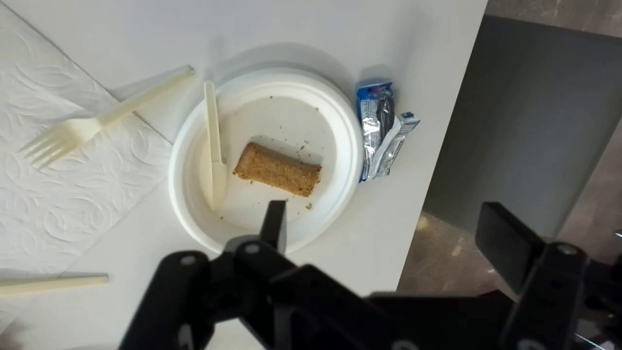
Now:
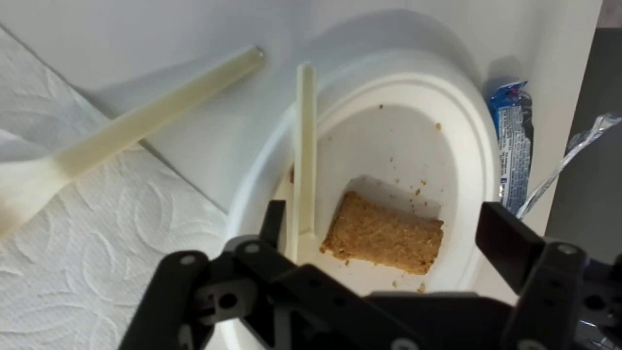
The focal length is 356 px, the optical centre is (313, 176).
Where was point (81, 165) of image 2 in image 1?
[107, 122]
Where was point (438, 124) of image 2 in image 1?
[316, 108]
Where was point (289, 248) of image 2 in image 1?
[210, 169]
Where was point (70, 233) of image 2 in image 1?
[103, 148]
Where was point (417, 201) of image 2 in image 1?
[302, 153]
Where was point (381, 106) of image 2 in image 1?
[271, 96]
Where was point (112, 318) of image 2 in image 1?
[122, 187]
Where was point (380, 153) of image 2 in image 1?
[271, 123]
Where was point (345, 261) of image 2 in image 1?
[249, 181]
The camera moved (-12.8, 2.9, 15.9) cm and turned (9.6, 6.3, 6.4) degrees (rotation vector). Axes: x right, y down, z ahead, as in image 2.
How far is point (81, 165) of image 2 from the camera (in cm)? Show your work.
In image 1: (107, 122)
Lens distortion: small
Without the rotation = (107, 122) rotated by (-9.6, -6.3, -6.4) degrees = (51, 207)
Parallax in y = 207 - 165 = 42 px
Pixels from centre = 207 - 176 = 31 px
Depth = (focal length * move down - pixels from centre * move ahead) / parallax = (356 * 2.9 - 31 * 15.9) / 42 = (1032.4 - 492.9) / 42 = 539.5 / 42 = 12.8 cm
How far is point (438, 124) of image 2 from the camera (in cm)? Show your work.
In image 1: (316, 108)
Lens distortion: small
Without the rotation = (316, 108) rotated by (-9.6, -6.3, -6.4) degrees = (273, 170)
Parallax in x = 273 - 438 = -165 px
Pixels from centre = 273 - 313 = -40 px
Depth = (focal length * move right - pixels from centre * move ahead) / parallax = (356 * (-12.8) - (-40) * 15.9) / (-165) = (-4556.8 - (-636)) / (-165) = -3920.8 / (-165) = 23.8 cm
